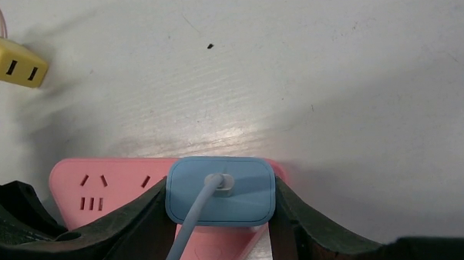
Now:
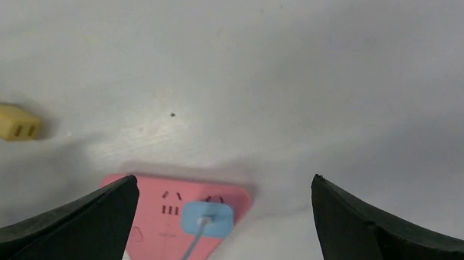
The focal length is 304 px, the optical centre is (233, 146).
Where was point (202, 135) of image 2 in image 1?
[251, 73]
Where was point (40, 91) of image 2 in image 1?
[51, 27]
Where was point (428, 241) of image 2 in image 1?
on the gripper
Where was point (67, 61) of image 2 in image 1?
out of view
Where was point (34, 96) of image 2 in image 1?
[44, 34]
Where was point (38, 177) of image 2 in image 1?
[38, 136]
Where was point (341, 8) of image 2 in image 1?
out of view
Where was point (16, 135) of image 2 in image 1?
[9, 73]
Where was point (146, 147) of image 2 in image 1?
[169, 94]
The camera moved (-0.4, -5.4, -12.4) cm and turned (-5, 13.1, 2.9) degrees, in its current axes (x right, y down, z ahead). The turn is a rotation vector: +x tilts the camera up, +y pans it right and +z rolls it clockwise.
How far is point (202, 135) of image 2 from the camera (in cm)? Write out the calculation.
Same point in image 1: (251, 73)
Lens distortion: small
Without the rotation = (251, 73) rotated by (5, -13.1, -2.9) degrees = (176, 44)
Parallax in y = 44 − 135 = -91 px
Pixels from centre = 44 − 146 = -102 px
Depth = (focal length × move down − pixels from centre × move ahead) / parallax = (304 × (-5.4) − (-102) × (-12.4)) / (-91) = (-1641.6 − 1264.8) / (-91) = -2906.4 / (-91) = 31.9 cm
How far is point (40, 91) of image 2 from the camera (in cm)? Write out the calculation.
Same point in image 1: (51, 27)
Lens distortion: small
Without the rotation = (51, 27) rotated by (5, -13.1, -2.9) degrees = (-81, -19)
Parallax in x = -81 − 40 = -121 px
Pixels from centre = -81 − 233 = -314 px
Depth = (focal length × move right − pixels from centre × move ahead) / parallax = (304 × (-0.4) − (-314) × (-12.4)) / (-121) = (-121.6 − 3893.6) / (-121) = -4015.2 / (-121) = 33.2 cm
